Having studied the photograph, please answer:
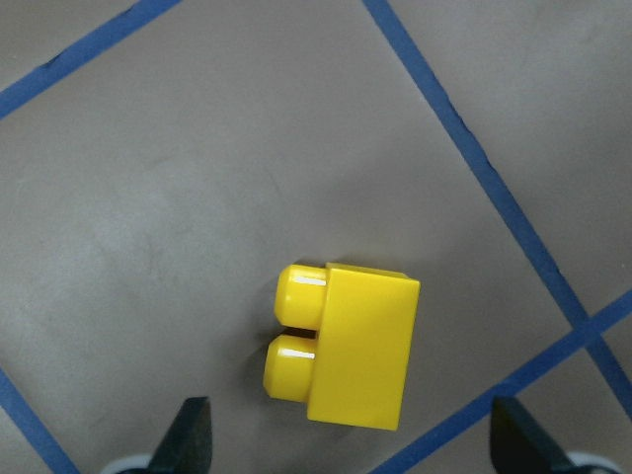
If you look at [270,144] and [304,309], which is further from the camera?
[270,144]

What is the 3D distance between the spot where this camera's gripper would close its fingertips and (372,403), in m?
0.029

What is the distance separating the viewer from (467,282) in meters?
0.218

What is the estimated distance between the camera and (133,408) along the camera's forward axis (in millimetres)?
211

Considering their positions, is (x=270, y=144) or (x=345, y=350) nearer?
(x=345, y=350)

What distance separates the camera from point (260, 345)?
0.213m

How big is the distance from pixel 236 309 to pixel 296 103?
0.099m

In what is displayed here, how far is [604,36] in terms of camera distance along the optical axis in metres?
0.216

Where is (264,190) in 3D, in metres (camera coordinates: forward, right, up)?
(0.210, -0.025, 0.022)

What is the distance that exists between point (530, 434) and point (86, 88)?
21.5 centimetres

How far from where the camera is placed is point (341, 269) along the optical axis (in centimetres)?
18.5

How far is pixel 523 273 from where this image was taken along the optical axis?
219mm

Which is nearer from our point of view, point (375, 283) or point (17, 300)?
point (375, 283)

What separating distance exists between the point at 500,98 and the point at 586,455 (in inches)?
7.10

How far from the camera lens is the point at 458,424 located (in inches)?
8.69

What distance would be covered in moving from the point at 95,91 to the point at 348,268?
0.137 meters

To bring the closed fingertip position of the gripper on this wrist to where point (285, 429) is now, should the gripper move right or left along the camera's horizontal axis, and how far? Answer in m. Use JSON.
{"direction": "left", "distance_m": 0.028}

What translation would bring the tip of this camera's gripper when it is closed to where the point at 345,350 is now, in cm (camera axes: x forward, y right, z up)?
(2.4, -0.2, 1.3)

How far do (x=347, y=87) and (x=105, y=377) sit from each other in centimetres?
17.3

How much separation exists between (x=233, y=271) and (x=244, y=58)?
3.80 inches

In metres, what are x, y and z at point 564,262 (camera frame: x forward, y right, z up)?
(0.220, 0.118, -0.011)

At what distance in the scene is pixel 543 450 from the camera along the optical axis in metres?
0.113

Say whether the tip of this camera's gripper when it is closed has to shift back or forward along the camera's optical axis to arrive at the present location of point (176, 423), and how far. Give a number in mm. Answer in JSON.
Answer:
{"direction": "back", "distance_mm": 33}

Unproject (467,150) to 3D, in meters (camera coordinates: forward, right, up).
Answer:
(0.215, 0.070, 0.041)

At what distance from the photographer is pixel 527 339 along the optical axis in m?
0.221
